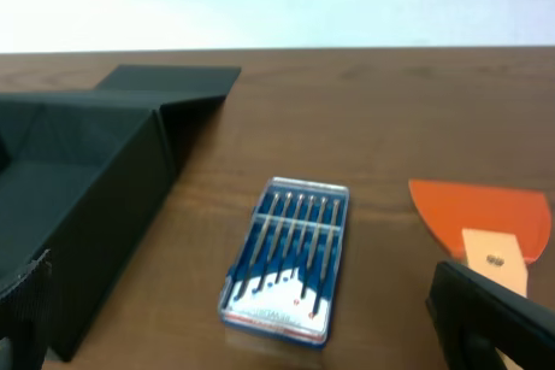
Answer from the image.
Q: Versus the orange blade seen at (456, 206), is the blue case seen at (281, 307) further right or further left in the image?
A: Left.
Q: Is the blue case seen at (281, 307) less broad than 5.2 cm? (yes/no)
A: No.
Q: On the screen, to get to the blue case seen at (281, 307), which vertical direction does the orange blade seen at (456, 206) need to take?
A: Down.
